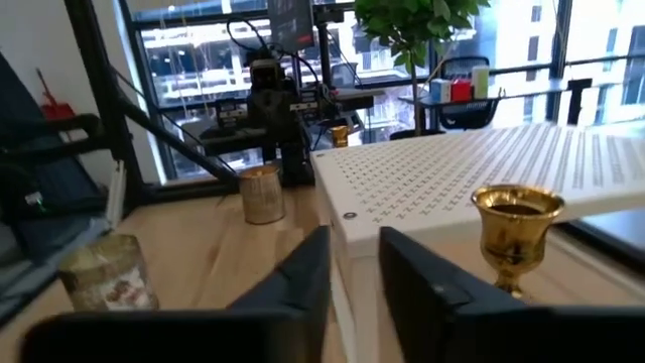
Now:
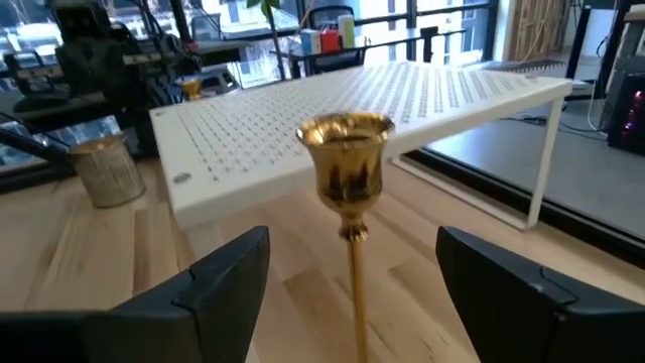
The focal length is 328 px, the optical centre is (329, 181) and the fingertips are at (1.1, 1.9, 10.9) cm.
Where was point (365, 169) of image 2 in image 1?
[529, 238]
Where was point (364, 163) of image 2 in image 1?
[529, 233]
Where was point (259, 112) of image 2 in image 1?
[405, 163]
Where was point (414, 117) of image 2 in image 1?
[568, 187]
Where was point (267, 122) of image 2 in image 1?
[414, 174]
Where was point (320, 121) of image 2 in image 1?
[492, 189]
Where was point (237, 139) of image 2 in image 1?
[389, 187]
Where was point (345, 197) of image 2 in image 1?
[508, 258]
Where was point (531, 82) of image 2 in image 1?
out of view
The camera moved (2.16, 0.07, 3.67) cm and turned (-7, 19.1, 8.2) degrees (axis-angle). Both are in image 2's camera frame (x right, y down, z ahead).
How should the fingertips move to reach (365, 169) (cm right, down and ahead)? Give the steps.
Match in image 1: (529, 238)
Lens distortion: small, but the parallax is too slight for a reliable depth
Depth by eye ~ 10.6 cm
Right of the camera = (x - centre x) * depth / focal length = (365 - 329) * 10.6 / 328 = 1.2 cm
Down from the camera = (y - centre y) * depth / focal length = (169 - 181) * 10.6 / 328 = -0.4 cm
From the fingertips = (right, down, depth) - fingertips = (1.2, -0.4, 10.6) - (1.1, 1.9, 10.9) = (0.1, -2.3, -0.3) cm
Between the fingers? no
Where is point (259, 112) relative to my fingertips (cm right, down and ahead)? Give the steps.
Match in image 1: (405, 163)
Lens distortion: small
With the camera's turn undone = (405, 163) rotated by (7, -19.1, -8.2) degrees = (289, 120)
Disparity in x = 289 - 259 = 30 px
Pixels from centre = 289 - 329 = -40 px
Depth = (focal length * move right - pixels from centre * move ahead) / disparity = (328 * 2.16 - (-40) * 3.67) / 30 = (708.48 - (-146.8)) / 30 = 855.28 / 30 = 28.5 cm
Right of the camera = (x - centre x) * depth / focal length = (259 - 329) * 28.5 / 328 = -6.1 cm
Down from the camera = (y - centre y) * depth / focal length = (112 - 181) * 28.5 / 328 = -6.0 cm
From the fingertips = (right, down, depth) - fingertips = (-6.1, -6.0, 28.5) - (1.1, 1.9, 10.9) = (-7.2, -7.9, 17.6) cm
Between the fingers? no
